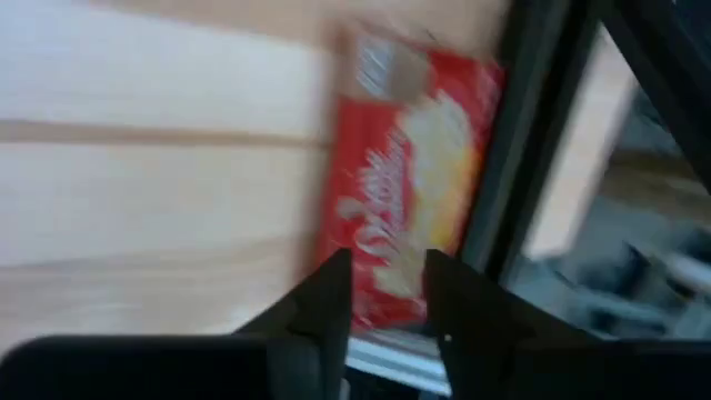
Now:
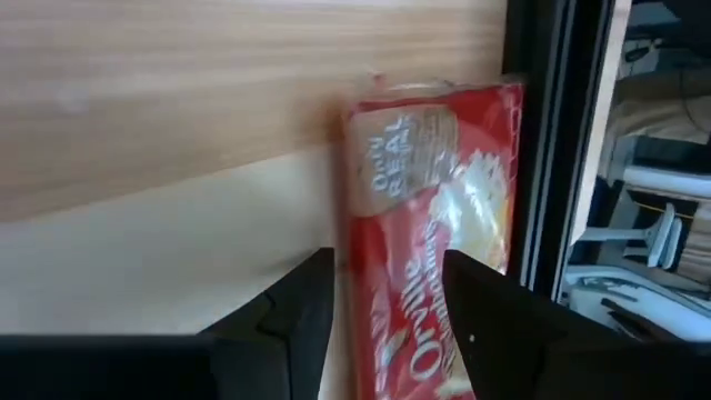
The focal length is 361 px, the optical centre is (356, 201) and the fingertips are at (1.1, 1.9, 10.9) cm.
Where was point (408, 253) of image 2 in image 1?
[373, 141]
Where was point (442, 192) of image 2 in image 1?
[407, 111]
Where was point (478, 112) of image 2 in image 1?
[453, 69]
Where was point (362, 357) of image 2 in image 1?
[328, 197]
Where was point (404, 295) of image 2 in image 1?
[366, 175]
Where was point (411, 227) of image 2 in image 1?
[379, 122]
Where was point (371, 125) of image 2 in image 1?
[366, 39]
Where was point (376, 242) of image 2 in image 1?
[350, 117]
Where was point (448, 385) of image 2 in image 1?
[387, 271]
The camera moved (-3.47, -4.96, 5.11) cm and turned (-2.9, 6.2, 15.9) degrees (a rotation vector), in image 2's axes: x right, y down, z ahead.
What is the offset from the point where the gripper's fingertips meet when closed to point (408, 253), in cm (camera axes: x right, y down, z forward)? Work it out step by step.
Same point in image 1: (373, 141)
Lens distortion: small
Corrected for the turn = (373, 141) rotated by (2.9, -6.2, -15.9) degrees = (314, 125)
Parallax in y = 125 - 253 = -128 px
Pixels from centre = 125 - 201 = -76 px
Depth = (focal length × move down - pixels from centre × move ahead) / parallax = (361 × (-4.96) - (-76) × 5.11) / (-128) = (-1790.56 - (-388.36)) / (-128) = -1402.2 / (-128) = 11.0 cm
Right of the camera = (x - centre x) × depth / focal length = (408 - 356) × 11.0 / 361 = 1.6 cm
Down from the camera = (y - centre y) × depth / focal length = (253 - 201) × 11.0 / 361 = 1.6 cm
Offset = (right, down, depth) - fingertips = (1.6, 1.6, 11.0) - (1.1, 1.9, 10.9) = (0.5, -0.3, 0.1) cm
Between the fingers? yes
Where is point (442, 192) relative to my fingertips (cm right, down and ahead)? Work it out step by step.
Same point in image 1: (407, 111)
Lens distortion: small
Corrected for the turn = (407, 111) rotated by (2.9, -6.2, -15.9) degrees = (339, 87)
Parallax in y = 87 - 192 = -105 px
Pixels from centre = 87 - 201 = -114 px
Depth = (focal length × move down - pixels from centre × move ahead) / parallax = (361 × (-4.96) - (-114) × 5.11) / (-105) = (-1790.56 - (-582.54)) / (-105) = -1208.02 / (-105) = 11.5 cm
Right of the camera = (x - centre x) × depth / focal length = (442 - 356) × 11.5 / 361 = 2.7 cm
Down from the camera = (y - centre y) × depth / focal length = (192 - 201) × 11.5 / 361 = -0.3 cm
Offset = (right, down, depth) - fingertips = (2.7, -0.3, 11.5) - (1.1, 1.9, 10.9) = (1.6, -2.2, 0.6) cm
Between the fingers? maybe
